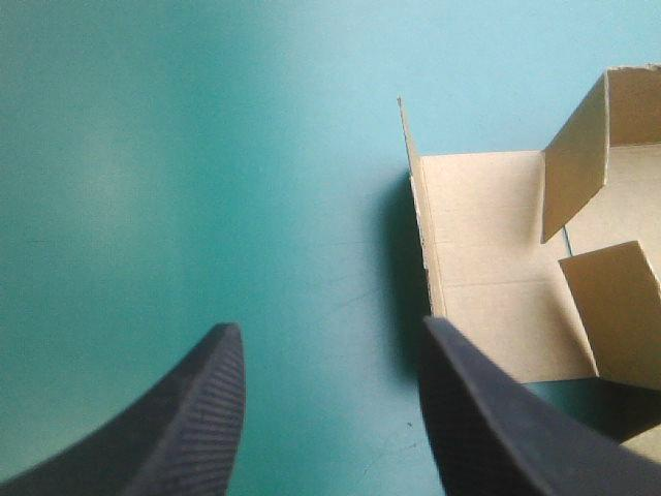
<question>Estimate the real-world distance between the spot at 22,246 and the box seen at 495,259. Measure in inches.</question>
<answer>14.0 in</answer>
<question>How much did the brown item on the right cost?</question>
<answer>I can't tell from the photo.</answer>
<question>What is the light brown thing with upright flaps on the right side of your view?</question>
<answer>It looks like an unfolded or open cardboard box.</answer>
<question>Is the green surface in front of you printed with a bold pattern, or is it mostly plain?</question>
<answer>It is mostly plain, with a few faint lines and scuffs.</answer>
<question>Using depth, how far is the spot at 242,460 from the spot at 352,224 in inches?</question>
<answer>7.1 in</answer>
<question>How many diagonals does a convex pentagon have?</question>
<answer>A convex pentagon has five diagonals.</answer>
